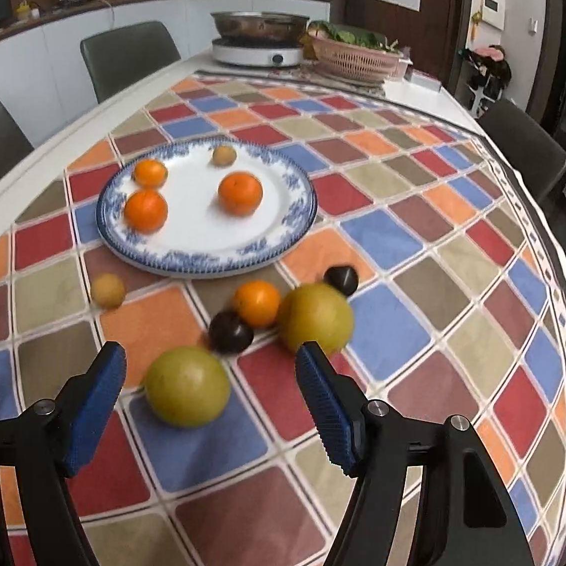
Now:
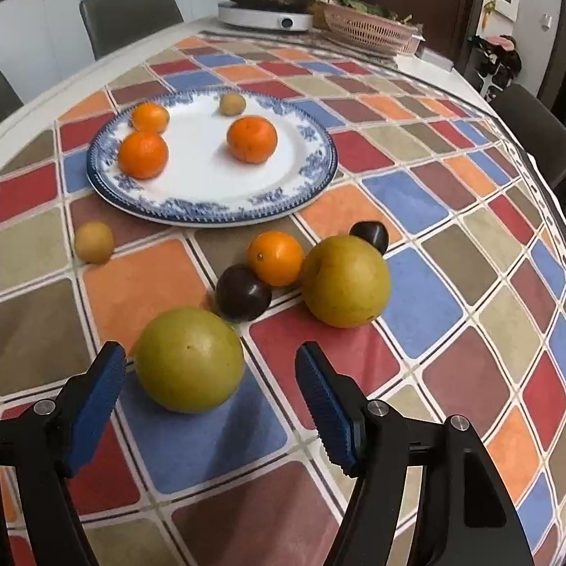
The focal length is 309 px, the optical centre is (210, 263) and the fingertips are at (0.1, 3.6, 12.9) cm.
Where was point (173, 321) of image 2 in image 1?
[173, 356]
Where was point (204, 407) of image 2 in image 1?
[199, 423]
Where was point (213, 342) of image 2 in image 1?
[205, 372]
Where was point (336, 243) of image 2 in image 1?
[305, 291]
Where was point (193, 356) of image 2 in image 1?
[189, 382]
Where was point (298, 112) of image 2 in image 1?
[284, 159]
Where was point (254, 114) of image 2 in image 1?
[242, 168]
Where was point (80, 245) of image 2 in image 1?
[95, 292]
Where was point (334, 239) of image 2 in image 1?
[303, 288]
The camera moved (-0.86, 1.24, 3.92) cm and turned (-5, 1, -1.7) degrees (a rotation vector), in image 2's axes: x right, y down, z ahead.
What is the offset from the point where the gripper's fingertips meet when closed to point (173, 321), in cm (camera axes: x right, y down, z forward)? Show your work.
In image 1: (173, 356)
Lens distortion: small
Corrected for the turn = (173, 356) rotated by (5, -1, 1.7) degrees = (166, 326)
Disparity in x = 166 - 173 = -7 px, too small to triangulate
Estimated depth ~ 12.2 cm
Right of the camera = (x - centre x) * depth / focal length = (173 - 210) * 12.2 / 309 = -1.5 cm
Down from the camera = (y - centre y) * depth / focal length = (321 - 263) * 12.2 / 309 = 2.3 cm
From the fingertips = (right, down, depth) - fingertips = (-1.5, 2.3, 12.2) - (0.1, 3.6, 12.9) = (-1.6, -1.3, -0.7) cm
Between the fingers? maybe
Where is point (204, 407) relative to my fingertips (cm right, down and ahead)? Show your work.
In image 1: (199, 423)
Lens distortion: too large to triangulate
Estimated depth ~ 11.8 cm
Right of the camera ~ -0.3 cm
Down from the camera ~ 6.0 cm
From the fingertips = (right, down, depth) - fingertips = (-0.3, 6.0, 11.8) - (0.1, 3.6, 12.9) = (-0.4, 2.4, -1.1) cm
Between the fingers? no
